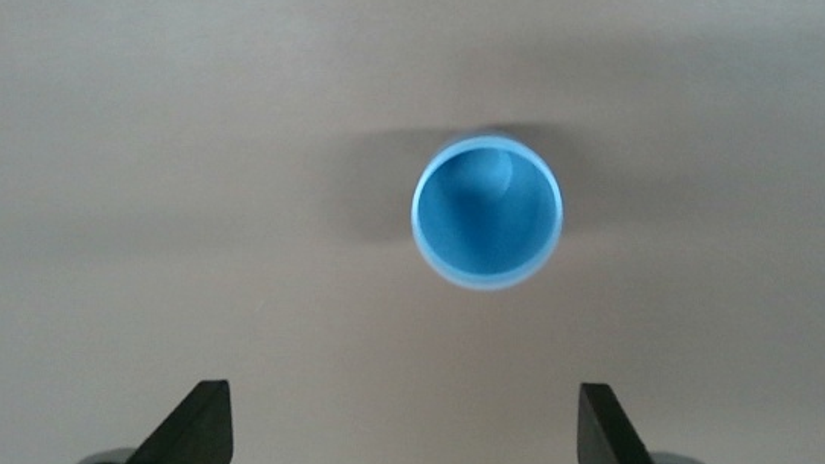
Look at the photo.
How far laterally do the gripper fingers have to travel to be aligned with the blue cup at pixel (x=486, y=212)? 4.0 centimetres right
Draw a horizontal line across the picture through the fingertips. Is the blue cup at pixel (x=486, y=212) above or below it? above
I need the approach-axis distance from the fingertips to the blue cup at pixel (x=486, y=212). 23.3 centimetres
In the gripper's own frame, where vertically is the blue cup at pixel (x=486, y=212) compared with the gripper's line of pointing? 3.1 centimetres up
